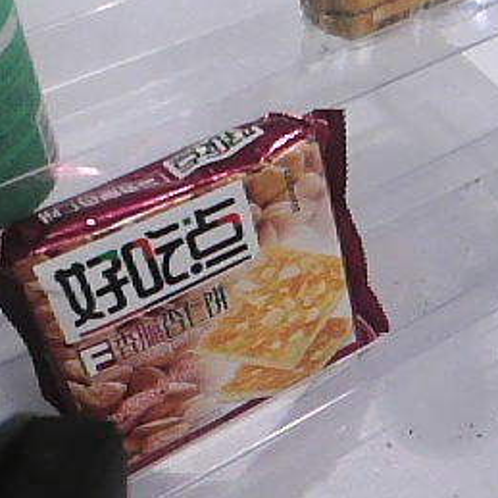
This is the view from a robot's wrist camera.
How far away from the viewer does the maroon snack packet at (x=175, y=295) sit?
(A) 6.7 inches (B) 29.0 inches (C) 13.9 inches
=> (C) 13.9 inches
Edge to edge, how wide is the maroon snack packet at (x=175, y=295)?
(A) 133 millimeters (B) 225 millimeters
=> (A) 133 millimeters
